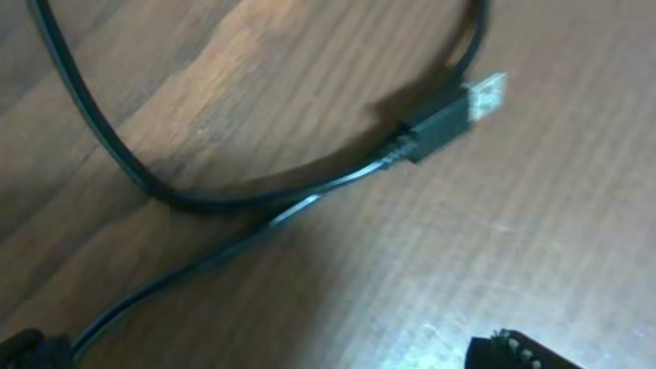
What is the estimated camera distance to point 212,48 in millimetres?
140

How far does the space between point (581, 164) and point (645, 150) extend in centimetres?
2.3

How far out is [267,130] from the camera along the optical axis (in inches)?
5.48

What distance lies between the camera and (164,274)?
0.126 metres

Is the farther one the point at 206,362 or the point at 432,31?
the point at 432,31

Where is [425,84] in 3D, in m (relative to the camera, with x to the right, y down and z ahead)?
(0.028, -0.030, 0.152)

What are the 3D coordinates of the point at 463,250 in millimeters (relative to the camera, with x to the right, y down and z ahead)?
(38, 19, 146)

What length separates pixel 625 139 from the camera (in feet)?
0.537

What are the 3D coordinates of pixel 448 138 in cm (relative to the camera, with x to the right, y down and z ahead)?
(3.3, -1.3, 14.5)

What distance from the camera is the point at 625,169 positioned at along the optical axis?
16.2cm

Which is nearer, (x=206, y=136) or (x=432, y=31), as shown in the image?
(x=206, y=136)

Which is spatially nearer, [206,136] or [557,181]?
[206,136]

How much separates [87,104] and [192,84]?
0.029m

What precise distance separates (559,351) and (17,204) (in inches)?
5.98

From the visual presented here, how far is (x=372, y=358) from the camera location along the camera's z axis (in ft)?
0.442

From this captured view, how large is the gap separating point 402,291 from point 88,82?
4.05 inches

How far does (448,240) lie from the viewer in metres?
0.145

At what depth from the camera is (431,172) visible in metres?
0.148

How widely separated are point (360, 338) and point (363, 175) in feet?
0.144

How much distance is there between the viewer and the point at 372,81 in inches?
5.86

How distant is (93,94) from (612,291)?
157 millimetres
